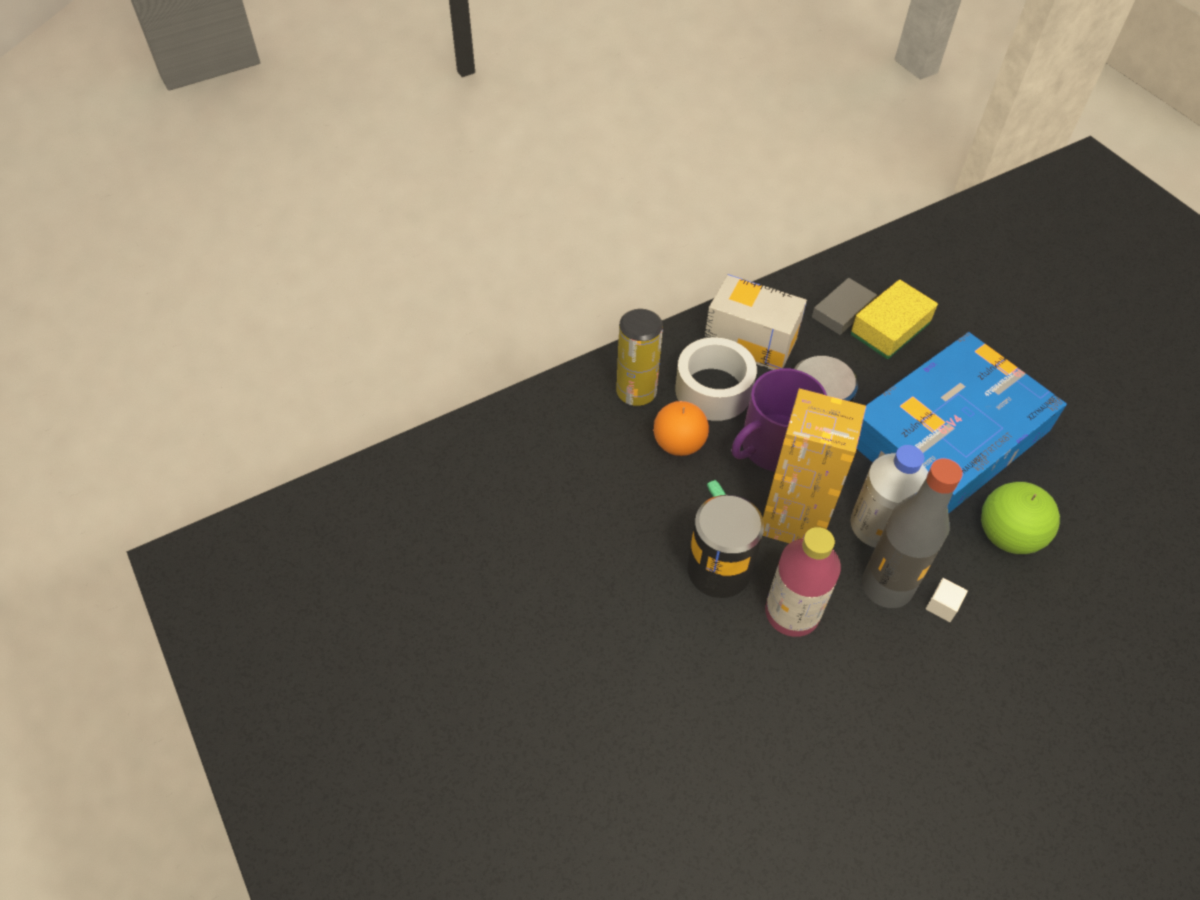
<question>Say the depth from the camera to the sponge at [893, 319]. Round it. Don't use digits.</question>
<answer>One hundred thirty-four centimetres.</answer>
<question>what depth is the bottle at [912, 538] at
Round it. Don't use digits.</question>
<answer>One hundred two centimetres.</answer>
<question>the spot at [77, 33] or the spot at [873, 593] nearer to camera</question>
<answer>The spot at [873, 593].</answer>
